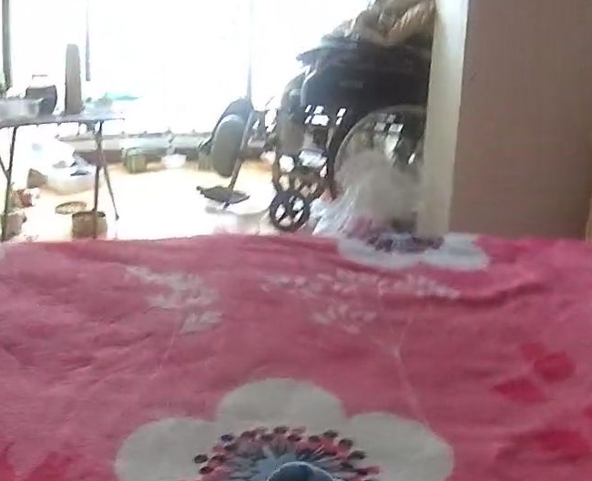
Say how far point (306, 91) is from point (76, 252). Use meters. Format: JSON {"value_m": 1.54}
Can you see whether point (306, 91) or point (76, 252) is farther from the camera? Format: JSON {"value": "point (306, 91)"}
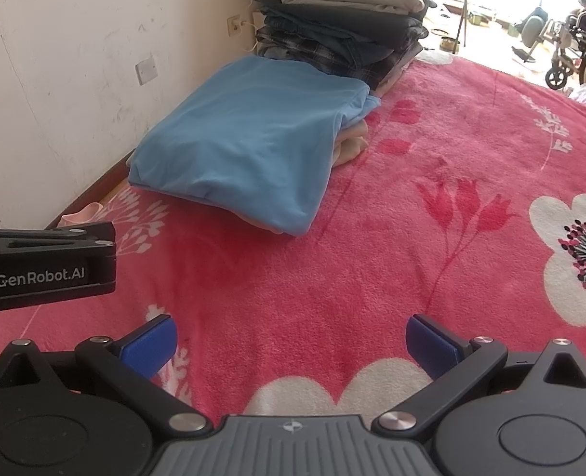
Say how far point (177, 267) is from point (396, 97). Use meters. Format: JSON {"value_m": 0.44}
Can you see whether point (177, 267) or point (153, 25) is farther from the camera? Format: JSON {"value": "point (153, 25)"}
